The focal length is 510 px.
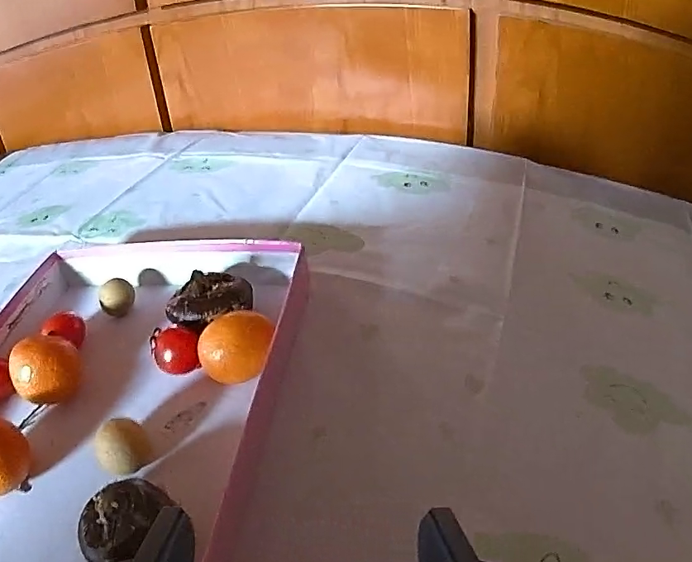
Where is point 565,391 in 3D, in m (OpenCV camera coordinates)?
(0.117, 0.054, 0.248)

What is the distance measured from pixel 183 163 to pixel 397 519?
0.416 m

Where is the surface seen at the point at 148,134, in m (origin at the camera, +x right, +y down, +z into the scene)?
(-0.240, -0.193, 0.588)

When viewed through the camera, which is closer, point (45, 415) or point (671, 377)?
point (45, 415)

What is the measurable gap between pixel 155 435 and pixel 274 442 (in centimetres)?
5.9

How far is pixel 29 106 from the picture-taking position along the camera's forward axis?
2.123 ft

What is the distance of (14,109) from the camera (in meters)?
0.658

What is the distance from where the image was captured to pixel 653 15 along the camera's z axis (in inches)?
14.26

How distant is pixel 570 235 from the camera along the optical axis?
36.9 centimetres

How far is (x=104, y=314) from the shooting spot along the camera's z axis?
0.985 feet

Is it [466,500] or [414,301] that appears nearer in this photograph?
[466,500]

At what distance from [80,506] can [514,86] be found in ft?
1.613

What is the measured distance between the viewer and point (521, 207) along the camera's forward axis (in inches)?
15.74

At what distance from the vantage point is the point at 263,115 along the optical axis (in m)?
0.566

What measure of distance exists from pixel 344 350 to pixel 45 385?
158 millimetres

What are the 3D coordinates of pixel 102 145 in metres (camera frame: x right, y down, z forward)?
(-0.302, -0.185, 0.582)

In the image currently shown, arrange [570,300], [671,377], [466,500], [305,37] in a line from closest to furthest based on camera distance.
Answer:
[466,500]
[671,377]
[570,300]
[305,37]

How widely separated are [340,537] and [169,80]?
0.562m

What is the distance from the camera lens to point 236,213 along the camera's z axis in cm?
39.6

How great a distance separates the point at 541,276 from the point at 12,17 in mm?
753

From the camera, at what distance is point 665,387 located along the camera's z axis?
0.820 feet

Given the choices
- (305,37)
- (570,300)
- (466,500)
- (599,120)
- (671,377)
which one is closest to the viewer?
(466,500)

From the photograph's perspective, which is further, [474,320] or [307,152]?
[307,152]
